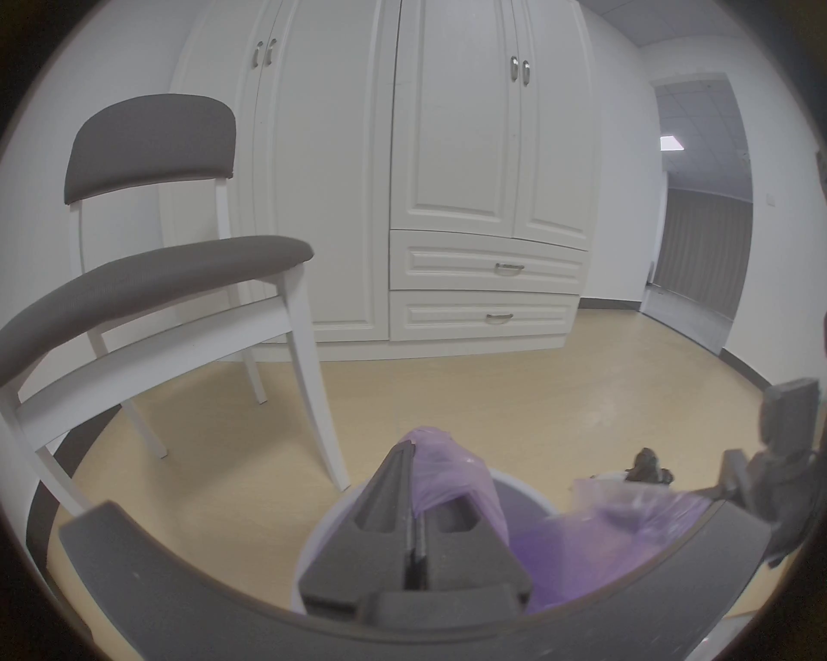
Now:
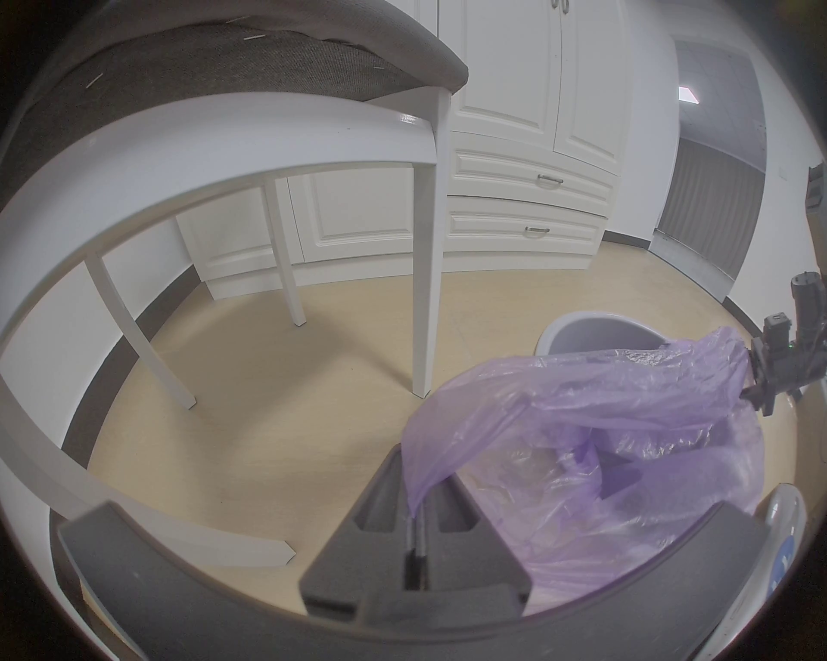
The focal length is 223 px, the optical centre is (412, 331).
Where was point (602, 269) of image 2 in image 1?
[580, 344]
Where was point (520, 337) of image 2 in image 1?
[458, 435]
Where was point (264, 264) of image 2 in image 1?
hidden
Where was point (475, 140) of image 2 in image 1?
[428, 236]
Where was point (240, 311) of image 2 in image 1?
[218, 379]
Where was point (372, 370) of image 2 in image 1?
[307, 457]
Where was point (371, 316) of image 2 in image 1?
hidden
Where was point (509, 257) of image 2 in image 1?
[473, 343]
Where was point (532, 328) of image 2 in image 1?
[476, 424]
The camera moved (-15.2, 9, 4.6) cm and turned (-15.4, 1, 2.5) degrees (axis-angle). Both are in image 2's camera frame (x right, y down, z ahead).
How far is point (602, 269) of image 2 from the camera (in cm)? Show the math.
In image 1: (580, 344)
Lens distortion: too large to triangulate
Depth ≈ 90.2 cm
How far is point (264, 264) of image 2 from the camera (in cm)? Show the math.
In image 1: hidden, so can't triangulate
Depth ≈ 61.0 cm
